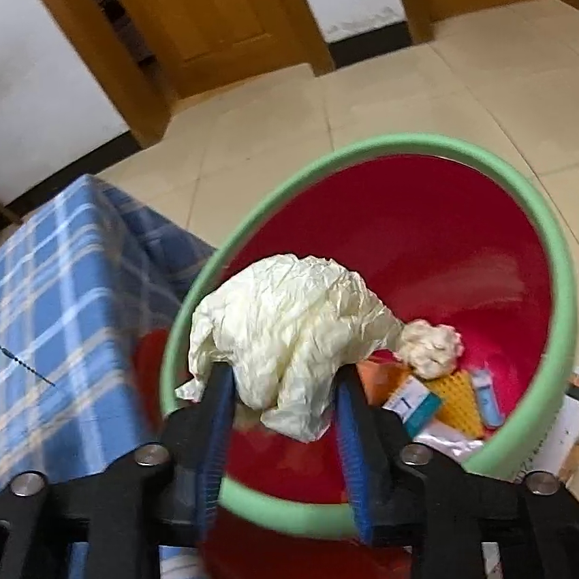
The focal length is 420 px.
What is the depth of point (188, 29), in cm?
179.5
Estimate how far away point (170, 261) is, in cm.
55.1
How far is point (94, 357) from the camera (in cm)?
23.1
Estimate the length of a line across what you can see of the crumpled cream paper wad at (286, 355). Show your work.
Actual span ~ 5.1 cm
Opposite edges: (262, 423), (321, 258)
Apparent span = sqrt((321 - 262)**2 + (423 - 258)**2) = 175 px
